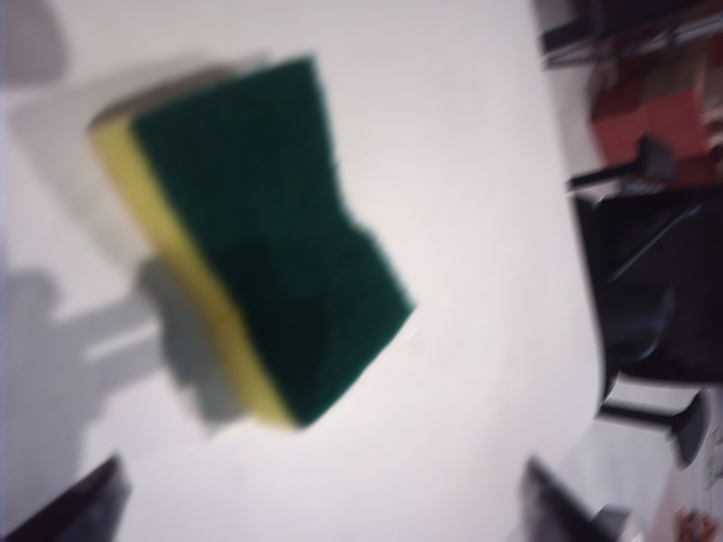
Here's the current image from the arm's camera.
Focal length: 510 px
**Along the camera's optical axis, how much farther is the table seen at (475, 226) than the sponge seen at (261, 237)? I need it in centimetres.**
14.7 cm more distance.

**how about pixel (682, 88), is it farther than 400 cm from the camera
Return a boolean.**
false

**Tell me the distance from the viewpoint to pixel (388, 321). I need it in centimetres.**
Estimated at 19.2 cm.

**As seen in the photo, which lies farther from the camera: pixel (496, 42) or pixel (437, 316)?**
Pixel (496, 42) is farther.

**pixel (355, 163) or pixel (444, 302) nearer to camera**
It's pixel (355, 163).

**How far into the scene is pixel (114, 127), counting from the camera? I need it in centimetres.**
The camera is 13.5 cm from pixel (114, 127).

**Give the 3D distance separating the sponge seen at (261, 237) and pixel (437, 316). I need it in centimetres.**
About 13.7 cm.

